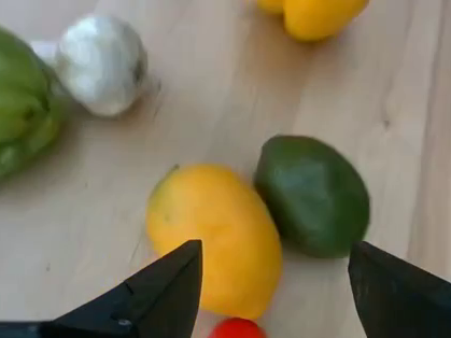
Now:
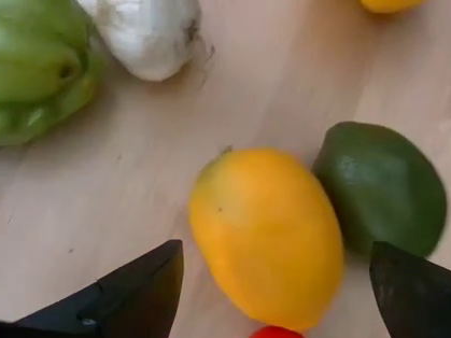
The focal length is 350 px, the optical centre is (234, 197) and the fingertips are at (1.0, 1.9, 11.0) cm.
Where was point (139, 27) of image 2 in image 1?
[92, 74]
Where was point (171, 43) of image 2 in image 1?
[121, 84]
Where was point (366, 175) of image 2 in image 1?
[295, 180]
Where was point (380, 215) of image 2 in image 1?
[309, 213]
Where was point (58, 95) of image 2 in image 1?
[25, 135]
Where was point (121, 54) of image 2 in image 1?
[79, 96]
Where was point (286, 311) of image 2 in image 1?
[236, 302]
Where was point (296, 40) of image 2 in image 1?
[236, 71]
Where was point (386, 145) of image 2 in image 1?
[310, 153]
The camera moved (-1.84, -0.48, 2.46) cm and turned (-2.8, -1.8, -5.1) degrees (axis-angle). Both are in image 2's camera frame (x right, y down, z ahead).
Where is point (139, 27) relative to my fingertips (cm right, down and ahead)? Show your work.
Same point in image 1: (92, 74)
Lens distortion: small
Without the rotation = (92, 74) rotated by (2.8, 1.8, 5.1) degrees = (114, 44)
Shift in x = 114 − 139 = -25 px
Pixels from centre = 114 − 234 = -120 px
Depth = (focal length × move right − pixels from centre × move ahead) / shift = (350 × (-1.84) − (-120) × 2.46) / (-25) = (-644 − (-295.2)) / (-25) = -348.8 / (-25) = 14.0 cm
Right of the camera = (x − centre x) × depth / focal length = (139 − 234) × 14.0 / 350 = -3.8 cm
Down from the camera = (y − centre y) × depth / focal length = (27 − 197) × 14.0 / 350 = -6.8 cm
Offset = (right, down, depth) − fingertips = (-3.8, -6.8, 14.0) − (1.0, 1.9, 11.0) = (-4.8, -8.7, 3.0) cm
Is that point where the fingertips would close? no
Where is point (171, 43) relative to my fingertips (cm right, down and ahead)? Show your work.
Same point in image 1: (121, 84)
Lens distortion: small
Without the rotation = (121, 84) rotated by (2.8, 1.8, 5.1) degrees = (142, 57)
Shift in x = 142 − 171 = -29 px
Pixels from centre = 142 − 234 = -92 px
Depth = (focal length × move right − pixels from centre × move ahead) / shift = (350 × (-1.84) − (-92) × 2.46) / (-29) = (-644 − (-226.32)) / (-29) = -417.68 / (-29) = 14.4 cm
Right of the camera = (x − centre x) × depth / focal length = (171 − 234) × 14.4 / 350 = -2.6 cm
Down from the camera = (y − centre y) × depth / focal length = (43 − 197) × 14.4 / 350 = -6.3 cm
Offset = (right, down, depth) − fingertips = (-2.6, -6.3, 14.4) − (1.0, 1.9, 11.0) = (-3.6, -8.2, 3.4) cm
Is that point where the fingertips would close? no
